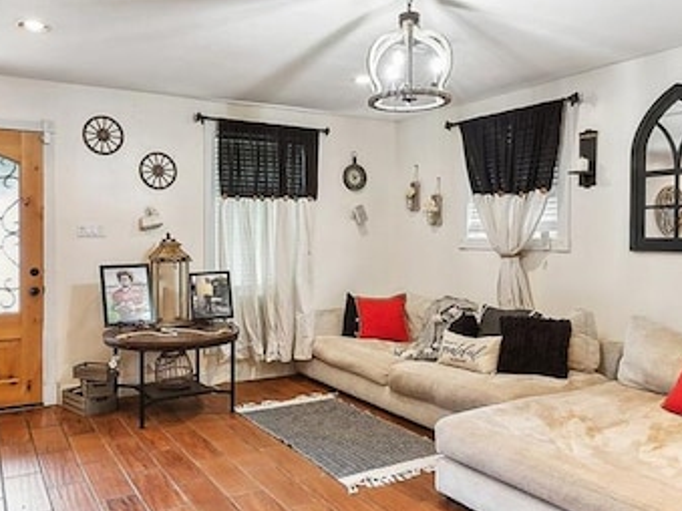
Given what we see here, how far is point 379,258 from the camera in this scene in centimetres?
606

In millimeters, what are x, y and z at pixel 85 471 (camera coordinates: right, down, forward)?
(-1483, 1248, 3258)

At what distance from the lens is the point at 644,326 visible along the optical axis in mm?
3771

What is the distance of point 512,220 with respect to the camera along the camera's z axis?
185 inches

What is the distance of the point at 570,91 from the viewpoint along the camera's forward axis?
445cm

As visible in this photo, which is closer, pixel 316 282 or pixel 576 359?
pixel 576 359

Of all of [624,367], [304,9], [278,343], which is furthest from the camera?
[278,343]

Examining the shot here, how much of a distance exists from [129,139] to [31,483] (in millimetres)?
2731

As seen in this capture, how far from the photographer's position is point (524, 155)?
4.66 m

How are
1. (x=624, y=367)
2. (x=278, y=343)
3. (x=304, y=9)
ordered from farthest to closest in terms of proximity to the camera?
(x=278, y=343) > (x=624, y=367) > (x=304, y=9)

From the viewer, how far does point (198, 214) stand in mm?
4995

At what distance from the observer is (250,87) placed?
4.65 m

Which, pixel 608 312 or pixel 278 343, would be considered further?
pixel 278 343

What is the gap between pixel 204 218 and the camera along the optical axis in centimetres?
502

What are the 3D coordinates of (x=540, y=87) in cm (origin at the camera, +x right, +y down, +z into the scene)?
(152, -130, 467)

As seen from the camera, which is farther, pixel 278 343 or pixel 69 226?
pixel 278 343

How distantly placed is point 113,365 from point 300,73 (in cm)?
261

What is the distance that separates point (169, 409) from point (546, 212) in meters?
3.28

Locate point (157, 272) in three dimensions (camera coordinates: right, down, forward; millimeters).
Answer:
(-1526, 141, 4701)

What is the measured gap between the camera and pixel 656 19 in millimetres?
3338

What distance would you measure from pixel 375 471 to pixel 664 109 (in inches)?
114

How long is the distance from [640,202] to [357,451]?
2.47 m

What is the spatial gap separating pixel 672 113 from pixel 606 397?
6.07 feet
